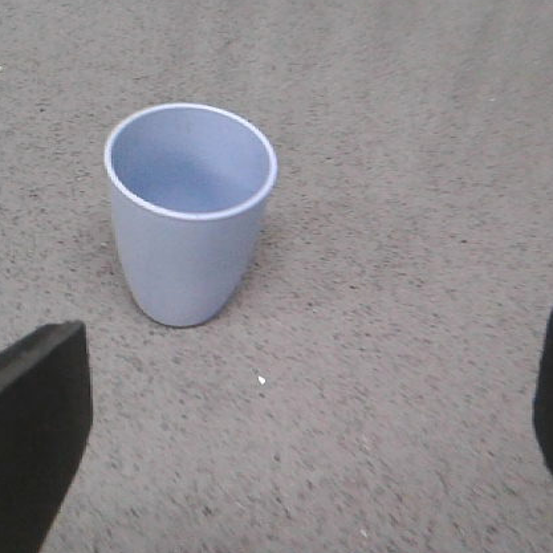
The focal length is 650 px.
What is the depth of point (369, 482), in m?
0.319
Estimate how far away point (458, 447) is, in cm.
34.1
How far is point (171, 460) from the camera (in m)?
0.307
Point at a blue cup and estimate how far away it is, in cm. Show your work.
Location: (190, 167)
Edges: (190, 104), (190, 325)
Size in the image = 325 - 104 = 221 px
Physical size ≈ 11.8 cm
Distance from the camera = focal length * physical size / size in the image = 650 * 11.8 / 221 = 34.7 cm
